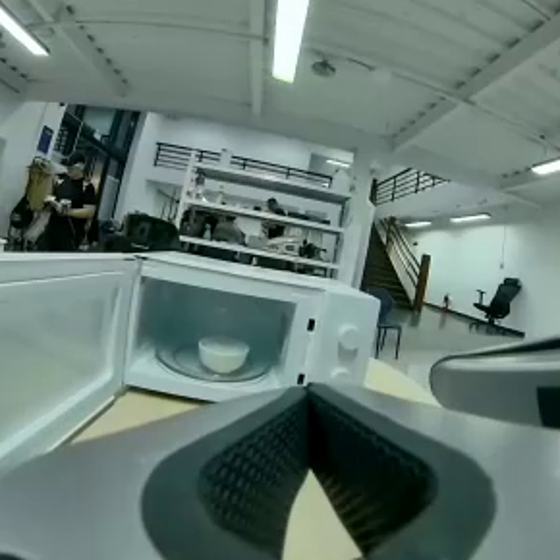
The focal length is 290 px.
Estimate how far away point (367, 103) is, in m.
3.14
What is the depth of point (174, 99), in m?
3.46
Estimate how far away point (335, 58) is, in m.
2.44
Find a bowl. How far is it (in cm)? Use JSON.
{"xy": [223, 358], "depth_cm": 52.6}
